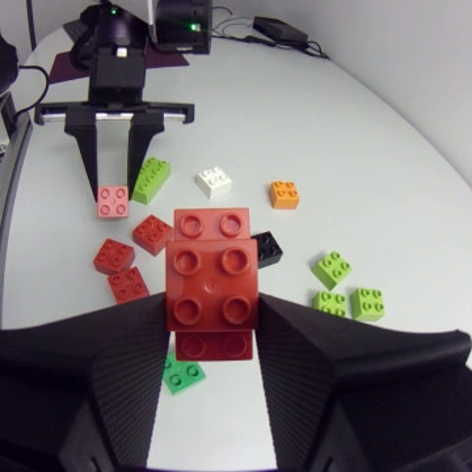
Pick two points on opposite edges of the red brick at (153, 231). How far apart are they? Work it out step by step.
Actual span: about 3.6 cm
Edges: (141, 247), (163, 221)
Span in pixels = sqrt((163 - 141)^2 + (247 - 221)^2) = 34 px
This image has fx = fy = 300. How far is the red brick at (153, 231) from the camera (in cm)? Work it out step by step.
Depth = focal length * actual span / span in pixels = 300 * 3.6 / 34 = 31.8 cm
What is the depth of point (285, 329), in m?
0.069
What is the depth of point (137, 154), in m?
0.275
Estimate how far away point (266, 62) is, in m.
0.749
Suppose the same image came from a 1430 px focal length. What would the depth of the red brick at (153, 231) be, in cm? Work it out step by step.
Depth = focal length * actual span / span in pixels = 1430 * 3.6 / 34 = 151.4 cm
